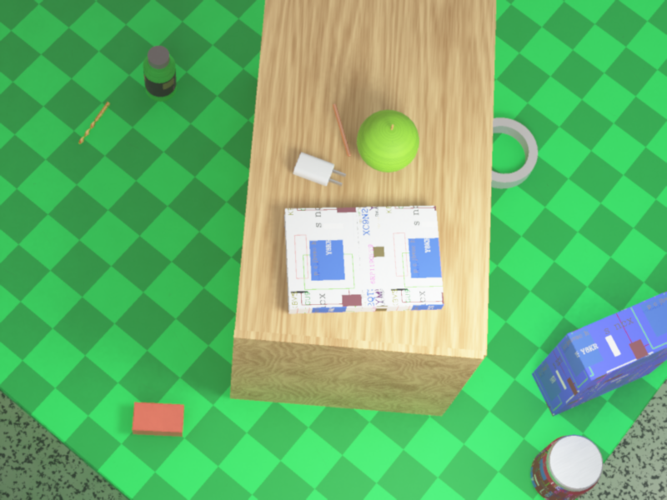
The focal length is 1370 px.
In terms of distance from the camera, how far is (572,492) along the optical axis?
1775 mm

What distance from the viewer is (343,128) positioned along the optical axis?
1671mm

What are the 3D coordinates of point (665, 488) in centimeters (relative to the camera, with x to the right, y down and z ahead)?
(60.7, 43.7, 251.0)

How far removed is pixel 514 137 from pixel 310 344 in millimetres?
599

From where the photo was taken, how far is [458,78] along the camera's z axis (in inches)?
67.34

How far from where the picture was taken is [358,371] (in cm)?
168.0

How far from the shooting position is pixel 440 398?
1785mm

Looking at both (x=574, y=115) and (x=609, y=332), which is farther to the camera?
(x=574, y=115)

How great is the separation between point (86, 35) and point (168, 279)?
399 mm

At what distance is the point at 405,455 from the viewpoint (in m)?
1.854

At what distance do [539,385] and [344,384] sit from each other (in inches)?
12.09

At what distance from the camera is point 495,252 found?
1.963 m

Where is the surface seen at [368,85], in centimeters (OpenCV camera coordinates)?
(4.3, -20.3, 169.7)

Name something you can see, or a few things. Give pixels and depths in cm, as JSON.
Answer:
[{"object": "book", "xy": [363, 259], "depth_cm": 159.9}, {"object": "bottle", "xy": [159, 74], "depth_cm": 192.5}]

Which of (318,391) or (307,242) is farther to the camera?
(318,391)

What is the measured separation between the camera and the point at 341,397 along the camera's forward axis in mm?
1811

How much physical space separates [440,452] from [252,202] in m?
0.469
